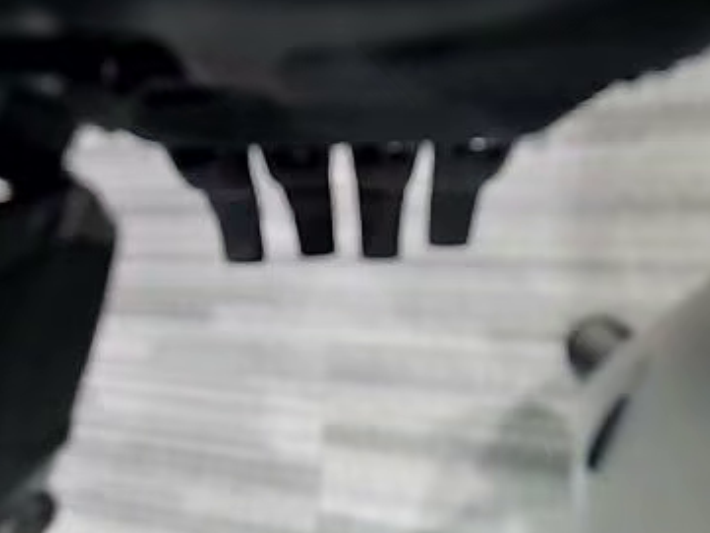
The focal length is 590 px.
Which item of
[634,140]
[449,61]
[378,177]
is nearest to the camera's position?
[449,61]

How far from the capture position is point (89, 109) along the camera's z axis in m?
0.075

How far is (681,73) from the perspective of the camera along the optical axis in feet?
1.775

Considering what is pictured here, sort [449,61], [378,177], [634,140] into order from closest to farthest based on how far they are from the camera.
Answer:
[449,61]
[378,177]
[634,140]

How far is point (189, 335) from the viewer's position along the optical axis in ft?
2.324

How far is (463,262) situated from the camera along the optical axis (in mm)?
600

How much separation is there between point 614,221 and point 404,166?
0.486 metres

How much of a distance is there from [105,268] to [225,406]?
2.056 ft

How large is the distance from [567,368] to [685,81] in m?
0.280

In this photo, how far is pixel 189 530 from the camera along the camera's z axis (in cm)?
69.1

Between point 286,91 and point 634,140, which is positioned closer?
point 286,91

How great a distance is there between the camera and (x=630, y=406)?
0.654 feet

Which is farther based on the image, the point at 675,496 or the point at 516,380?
the point at 516,380

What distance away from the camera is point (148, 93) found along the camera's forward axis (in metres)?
0.070

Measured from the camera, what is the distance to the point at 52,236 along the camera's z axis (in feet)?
0.262

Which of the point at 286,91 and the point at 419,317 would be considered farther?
the point at 419,317

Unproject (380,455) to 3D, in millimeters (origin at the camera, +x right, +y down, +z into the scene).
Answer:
(26, 200, 617)

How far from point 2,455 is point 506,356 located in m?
0.532

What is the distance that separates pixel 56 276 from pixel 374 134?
0.159 feet

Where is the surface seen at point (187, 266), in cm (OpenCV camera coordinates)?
(-20.4, 0.1, 71.6)

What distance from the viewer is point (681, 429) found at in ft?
0.546

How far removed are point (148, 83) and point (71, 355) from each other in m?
0.048

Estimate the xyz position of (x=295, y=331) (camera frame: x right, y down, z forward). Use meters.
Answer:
(-0.067, 0.074, 0.661)
